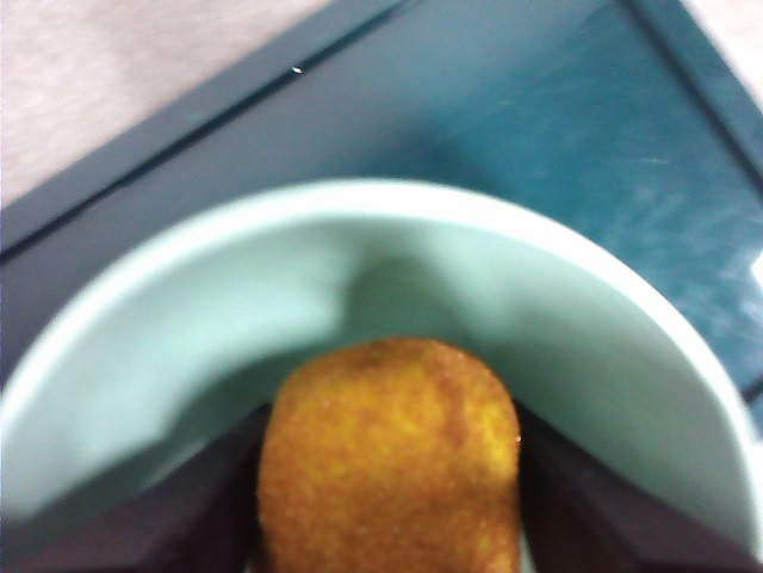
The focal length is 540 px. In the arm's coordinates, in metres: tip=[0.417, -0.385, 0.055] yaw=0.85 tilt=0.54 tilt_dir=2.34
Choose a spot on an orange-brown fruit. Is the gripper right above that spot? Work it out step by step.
Orange-brown fruit: pixel (388, 441)
Going straight down, the gripper lands at: (394, 417)
Error right in the image ~ -0.003 m
Error up in the image ~ -0.001 m
Image right, in the arm's axes = (cos(yaw), sin(yaw)) = (cos(0.85), sin(0.85)) = (0.660, 0.751)
Image up, in the arm's axes = (-sin(yaw), cos(yaw)) = (-0.751, 0.660)
Move = error right * image right + error up * image up = -0.003 * (0.660, 0.751) + (-0.001) * (-0.751, 0.660) = (-0.001, -0.003) m
Goal = tip + move = (0.417, -0.385) + (-0.001, -0.003) = (0.416, -0.388) m
Distance to move = sqrt((-0.001)**2 + (-0.003)**2) = 0.003 m
Lined up (within 0.02 m)? 0.003 < 0.02, so yes
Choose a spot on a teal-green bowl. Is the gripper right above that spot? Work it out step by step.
Teal-green bowl: pixel (143, 299)
Going straight down, the gripper lands at: (394, 417)
Error right in the image ~ -0.047 m
Error up in the image ~ 0.024 m
Image right, in the arm's axes = (cos(yaw), sin(yaw)) = (cos(0.85), sin(0.85)) = (0.660, 0.751)
Image up, in the arm's axes = (-sin(yaw), cos(yaw)) = (-0.751, 0.660)
Move = error right * image right + error up * image up = -0.047 * (0.660, 0.751) + 0.024 * (-0.751, 0.660) = (-0.049, -0.019) m
Goal = tip + move = (0.417, -0.385) + (-0.049, -0.019) = (0.368, -0.404) m
Distance to move = sqrt((-0.049)**2 + (-0.019)**2) = 0.053 m
Lined up (within 0.02 m)? 0.053 >= 0.02, so no
